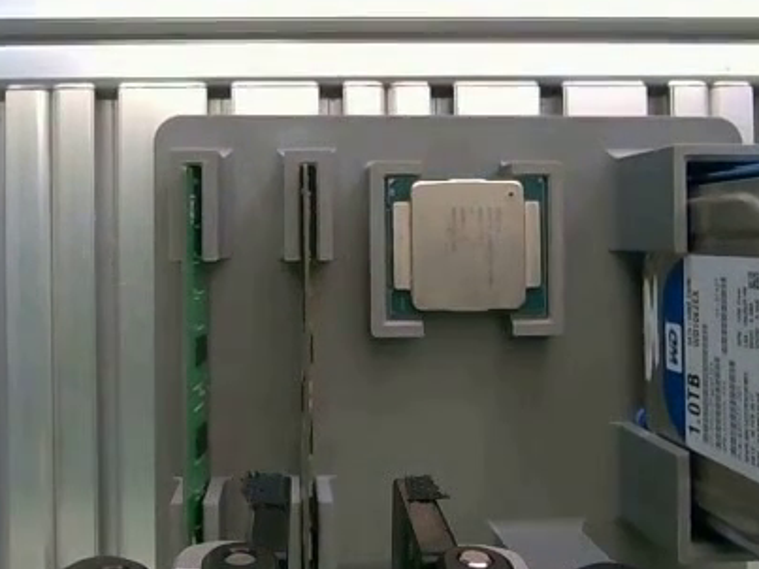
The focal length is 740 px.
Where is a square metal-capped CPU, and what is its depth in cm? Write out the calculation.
Location: (468, 221)
Edges: (468, 179), (468, 309)
Apparent span = 309 − 179 = 130 px
Physical span ≈ 4.3 cm
Depth = focal length × physical span / apparent span = 740 × 4.3 / 130 = 24.5 cm
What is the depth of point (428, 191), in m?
0.244
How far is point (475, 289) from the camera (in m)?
0.244
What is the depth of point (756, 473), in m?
0.194
